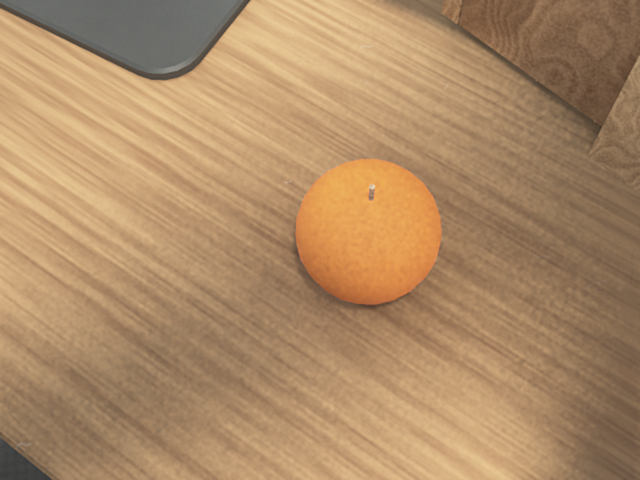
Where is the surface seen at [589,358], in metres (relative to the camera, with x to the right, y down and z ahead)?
(0.128, 0.056, 0.392)

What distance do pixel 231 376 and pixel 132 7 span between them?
0.230 metres

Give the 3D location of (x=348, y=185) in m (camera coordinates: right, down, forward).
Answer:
(0.013, -0.024, 0.365)

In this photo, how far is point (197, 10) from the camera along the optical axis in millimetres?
479

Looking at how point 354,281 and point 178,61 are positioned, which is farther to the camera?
point 178,61

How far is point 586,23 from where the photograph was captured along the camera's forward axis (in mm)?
400

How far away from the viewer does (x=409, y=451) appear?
37.4 centimetres

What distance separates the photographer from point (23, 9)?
1.577 ft

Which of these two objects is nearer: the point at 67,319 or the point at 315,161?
the point at 67,319

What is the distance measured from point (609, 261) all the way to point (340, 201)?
0.149 meters

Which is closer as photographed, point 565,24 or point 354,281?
point 354,281

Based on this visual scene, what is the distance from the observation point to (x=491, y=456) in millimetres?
372

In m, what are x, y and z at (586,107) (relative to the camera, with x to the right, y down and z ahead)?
(0.143, -0.071, 0.440)

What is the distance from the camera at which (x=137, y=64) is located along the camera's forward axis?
46.2 centimetres

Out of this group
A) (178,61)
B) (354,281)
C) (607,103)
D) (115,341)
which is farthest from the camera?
(178,61)

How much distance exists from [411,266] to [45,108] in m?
0.233

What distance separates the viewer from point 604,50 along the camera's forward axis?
40.3 centimetres

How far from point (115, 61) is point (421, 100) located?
175 millimetres

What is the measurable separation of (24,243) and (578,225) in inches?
11.23

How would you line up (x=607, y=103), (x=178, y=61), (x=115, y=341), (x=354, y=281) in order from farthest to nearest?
(x=178, y=61) → (x=607, y=103) → (x=115, y=341) → (x=354, y=281)

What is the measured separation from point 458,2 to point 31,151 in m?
0.249

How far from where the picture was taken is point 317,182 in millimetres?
380

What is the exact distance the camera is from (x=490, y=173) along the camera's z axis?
439mm
